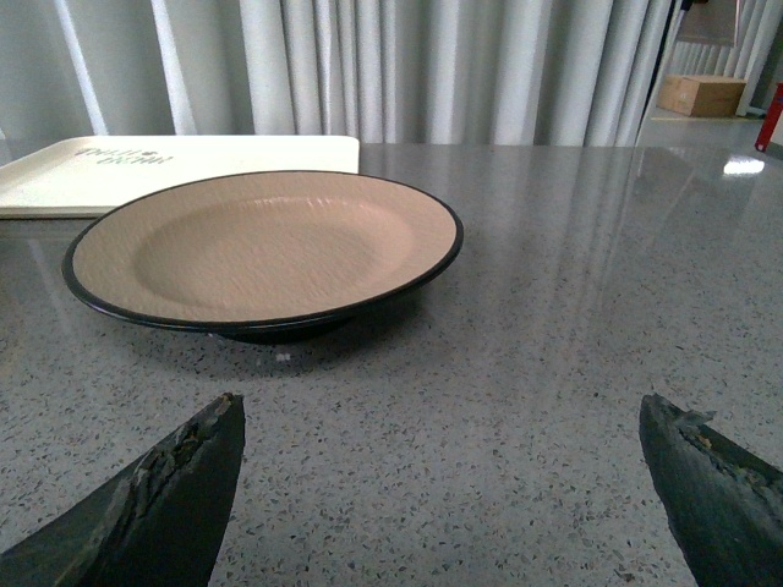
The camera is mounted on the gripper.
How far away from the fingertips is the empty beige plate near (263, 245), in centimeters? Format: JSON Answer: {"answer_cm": 25.6}
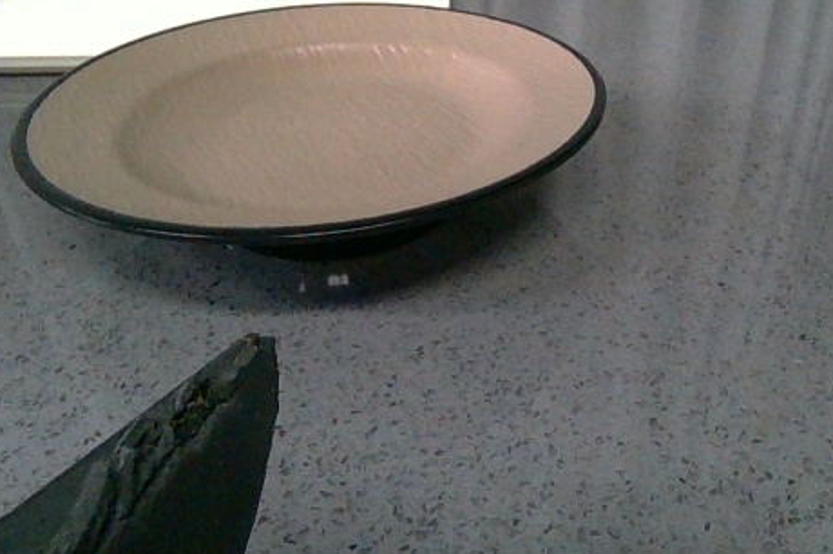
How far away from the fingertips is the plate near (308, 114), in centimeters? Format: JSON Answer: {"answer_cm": 25.5}
